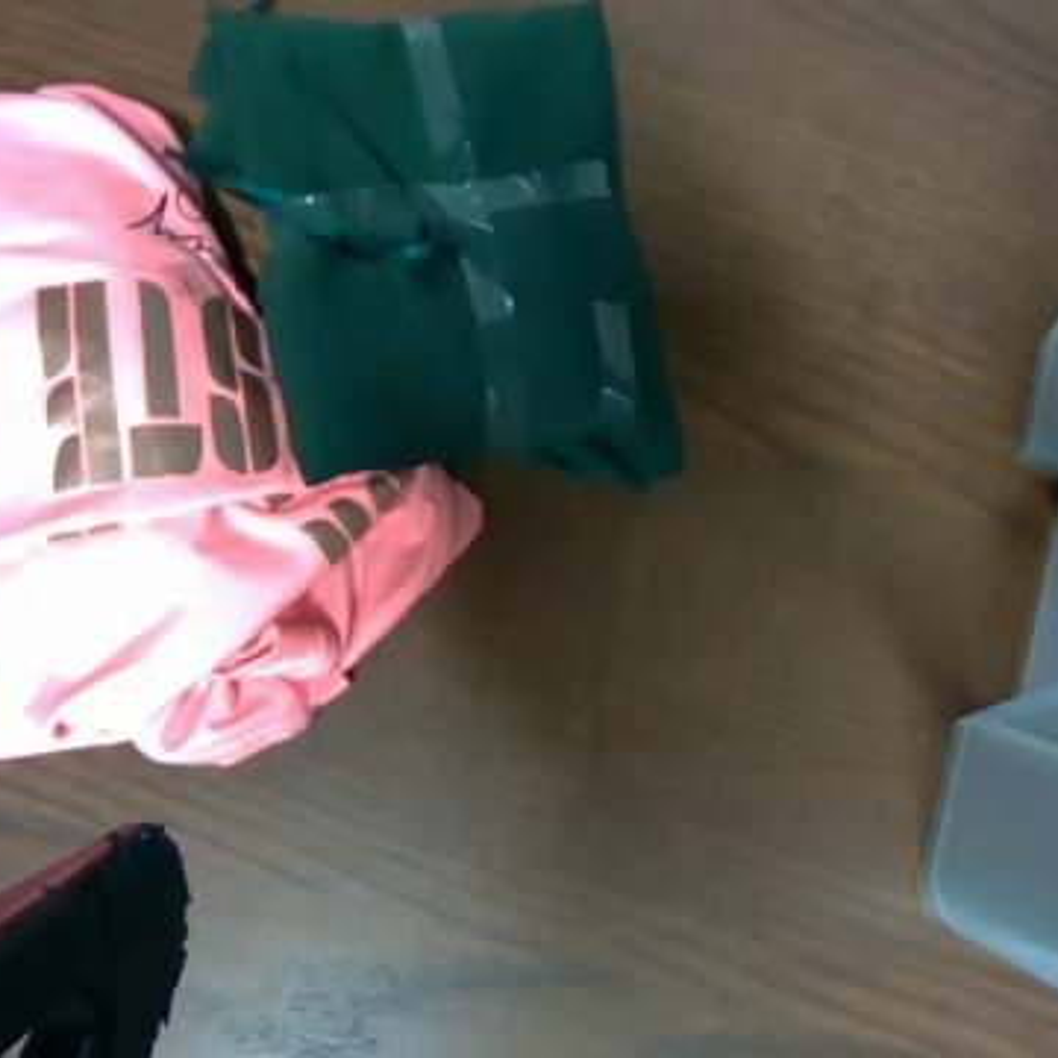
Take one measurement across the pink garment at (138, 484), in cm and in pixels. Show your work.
Physical size ≈ 20.7 cm
Edge pixels: (127, 102), (147, 754)
Size in the image = √((147 − 127)² + (754 − 102)²) = 652 px
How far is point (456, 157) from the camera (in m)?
0.306
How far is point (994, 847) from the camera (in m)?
0.292
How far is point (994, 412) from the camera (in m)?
0.365
